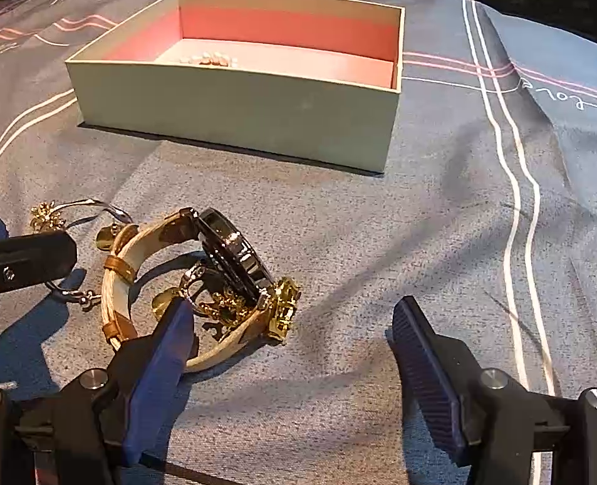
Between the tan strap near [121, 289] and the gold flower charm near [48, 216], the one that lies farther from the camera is the gold flower charm.
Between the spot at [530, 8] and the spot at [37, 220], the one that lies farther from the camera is the spot at [530, 8].
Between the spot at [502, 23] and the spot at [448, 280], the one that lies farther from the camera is the spot at [502, 23].
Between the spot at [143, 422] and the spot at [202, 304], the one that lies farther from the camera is the spot at [202, 304].
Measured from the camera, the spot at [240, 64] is 10.9 in away.
